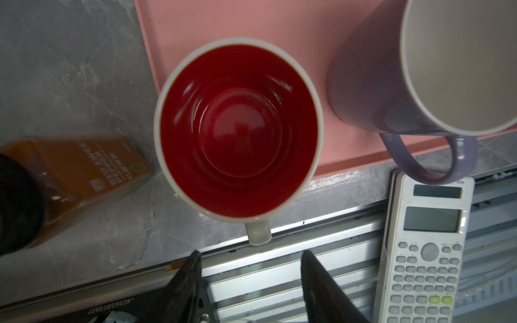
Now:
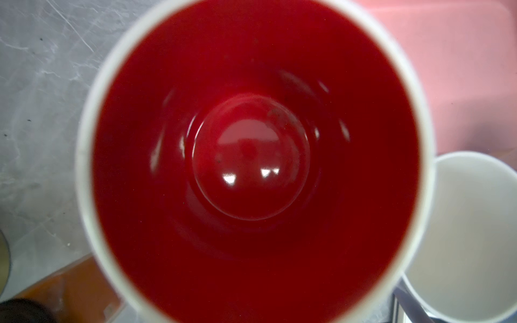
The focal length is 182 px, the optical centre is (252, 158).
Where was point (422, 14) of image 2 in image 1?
out of view
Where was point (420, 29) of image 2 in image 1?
out of view
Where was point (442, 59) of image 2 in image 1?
out of view
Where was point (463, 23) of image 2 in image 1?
out of view
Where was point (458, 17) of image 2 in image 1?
out of view
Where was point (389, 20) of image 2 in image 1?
out of view
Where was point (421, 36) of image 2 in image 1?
out of view
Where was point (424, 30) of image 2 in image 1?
out of view
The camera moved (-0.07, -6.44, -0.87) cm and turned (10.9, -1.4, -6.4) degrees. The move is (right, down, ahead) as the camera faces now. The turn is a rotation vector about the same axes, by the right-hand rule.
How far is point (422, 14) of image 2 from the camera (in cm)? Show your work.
In image 1: out of view, so can't triangulate
Estimated depth ~ 19.8 cm
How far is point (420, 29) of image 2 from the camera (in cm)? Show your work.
In image 1: out of view, so can't triangulate
Estimated depth ~ 19.7 cm
